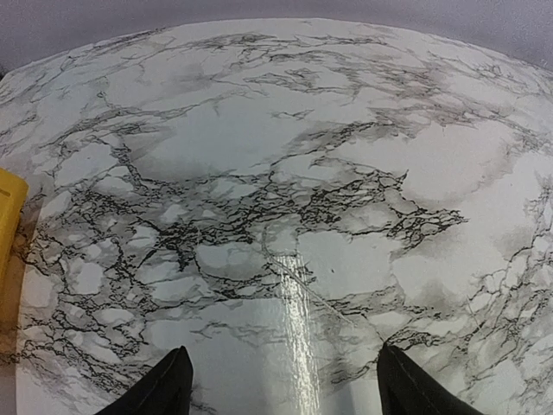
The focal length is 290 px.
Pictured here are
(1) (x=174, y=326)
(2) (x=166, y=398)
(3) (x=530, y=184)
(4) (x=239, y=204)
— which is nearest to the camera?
(2) (x=166, y=398)

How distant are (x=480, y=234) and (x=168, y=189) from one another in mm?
220

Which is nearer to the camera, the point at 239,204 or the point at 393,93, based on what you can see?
the point at 239,204

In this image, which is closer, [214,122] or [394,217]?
[394,217]

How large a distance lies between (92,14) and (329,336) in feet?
1.591

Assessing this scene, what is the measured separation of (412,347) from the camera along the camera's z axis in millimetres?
138

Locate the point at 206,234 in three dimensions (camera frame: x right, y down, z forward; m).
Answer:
(-0.044, 0.013, 0.168)

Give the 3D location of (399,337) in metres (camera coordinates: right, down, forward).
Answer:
(0.064, 0.068, 0.141)

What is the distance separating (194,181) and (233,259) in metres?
0.062

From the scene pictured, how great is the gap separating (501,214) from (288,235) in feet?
0.560

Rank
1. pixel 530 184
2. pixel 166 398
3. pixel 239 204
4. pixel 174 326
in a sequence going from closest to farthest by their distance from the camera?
pixel 166 398 < pixel 174 326 < pixel 239 204 < pixel 530 184

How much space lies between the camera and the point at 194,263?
15.8 cm

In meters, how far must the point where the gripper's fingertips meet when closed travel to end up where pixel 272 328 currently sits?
0.050

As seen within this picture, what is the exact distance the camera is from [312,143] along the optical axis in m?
0.209

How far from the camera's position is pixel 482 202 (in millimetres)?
190

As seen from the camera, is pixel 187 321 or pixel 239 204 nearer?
pixel 187 321

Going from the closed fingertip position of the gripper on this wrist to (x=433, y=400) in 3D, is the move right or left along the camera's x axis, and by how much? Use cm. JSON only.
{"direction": "right", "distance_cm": 3.7}

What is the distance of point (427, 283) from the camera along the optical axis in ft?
0.515

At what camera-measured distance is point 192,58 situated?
10.58 inches

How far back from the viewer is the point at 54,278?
145mm

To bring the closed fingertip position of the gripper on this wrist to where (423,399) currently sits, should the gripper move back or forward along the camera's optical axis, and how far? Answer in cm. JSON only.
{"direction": "back", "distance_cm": 3.5}

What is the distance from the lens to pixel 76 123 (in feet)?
0.711

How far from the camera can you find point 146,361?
0.420 ft

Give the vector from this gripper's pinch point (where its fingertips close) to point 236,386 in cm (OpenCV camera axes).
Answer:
(-2.4, 3.2, 3.3)

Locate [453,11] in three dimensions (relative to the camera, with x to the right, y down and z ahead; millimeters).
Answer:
(279, -329, 341)

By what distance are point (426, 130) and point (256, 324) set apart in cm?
20.8
